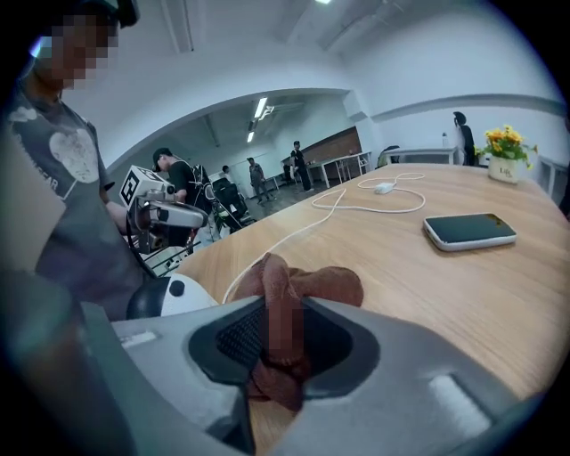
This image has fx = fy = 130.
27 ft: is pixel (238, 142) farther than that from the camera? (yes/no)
no
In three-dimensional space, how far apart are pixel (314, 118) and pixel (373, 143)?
about 6.7 ft
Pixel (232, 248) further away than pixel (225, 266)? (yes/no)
yes
